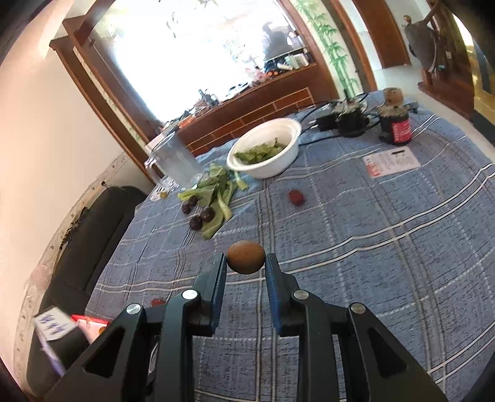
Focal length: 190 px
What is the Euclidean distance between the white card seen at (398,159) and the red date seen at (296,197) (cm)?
17 centimetres

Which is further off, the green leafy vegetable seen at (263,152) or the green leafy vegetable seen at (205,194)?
The green leafy vegetable seen at (205,194)

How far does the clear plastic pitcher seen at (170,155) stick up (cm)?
13 centimetres

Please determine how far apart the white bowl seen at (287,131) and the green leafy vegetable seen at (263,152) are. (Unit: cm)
6 centimetres

